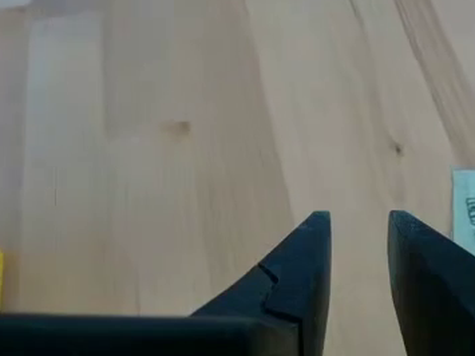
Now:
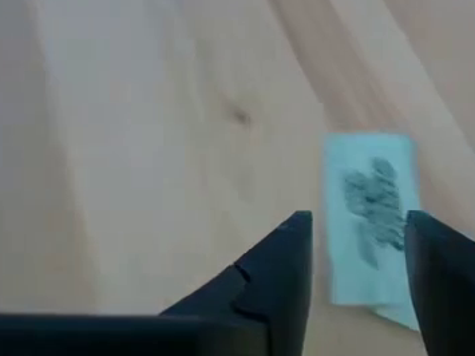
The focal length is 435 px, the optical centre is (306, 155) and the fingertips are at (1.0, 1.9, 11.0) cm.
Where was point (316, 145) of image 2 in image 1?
[448, 175]
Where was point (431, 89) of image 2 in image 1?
out of view
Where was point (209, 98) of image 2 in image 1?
[375, 132]
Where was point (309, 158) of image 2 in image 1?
[443, 184]
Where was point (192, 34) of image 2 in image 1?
[363, 84]
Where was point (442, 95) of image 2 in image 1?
out of view
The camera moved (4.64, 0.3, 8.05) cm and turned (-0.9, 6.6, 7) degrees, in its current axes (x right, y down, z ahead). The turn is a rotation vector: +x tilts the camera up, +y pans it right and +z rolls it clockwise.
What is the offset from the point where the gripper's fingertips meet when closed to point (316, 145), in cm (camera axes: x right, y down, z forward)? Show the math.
Same point in image 1: (448, 175)
Lens distortion: small
Corrected for the turn = (448, 175) rotated by (0.9, -6.6, -7) degrees = (395, 154)
Disparity in x = 395 − 316 = 79 px
Pixels from centre = 395 − 306 = 89 px
Depth = (focal length × move right − pixels from centre × move ahead) ÷ disparity = (435 × 4.64 − 89 × 8.05) ÷ 79 = (2018.4 − 716.45) ÷ 79 = 1301.95 ÷ 79 = 16.5 cm
Right of the camera = (x − centre x) × depth ÷ focal length = (316 − 306) × 16.5 ÷ 435 = 0.4 cm
Down from the camera = (y − centre y) × depth ÷ focal length = (145 − 155) × 16.5 ÷ 435 = -0.4 cm
From the fingertips = (right, down, depth) − fingertips = (0.4, -0.4, 16.5) − (1.0, 1.9, 11.0) = (-0.6, -2.3, 5.5) cm
Between the fingers? no
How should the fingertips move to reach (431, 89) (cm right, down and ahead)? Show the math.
Same point in image 1: out of view, so can't triangulate
Depth by eye ≈ 17.5 cm
Right of the camera = (x − centre x) × depth ÷ focal length = (431 − 306) × 17.5 ÷ 435 = 5.0 cm
Down from the camera = (y − centre y) × depth ÷ focal length = (89 − 155) × 17.5 ÷ 435 = -2.7 cm
From the fingertips = (right, down, depth) − fingertips = (5.0, -2.7, 17.5) − (1.0, 1.9, 11.0) = (4.0, -4.6, 6.5) cm
Between the fingers? no
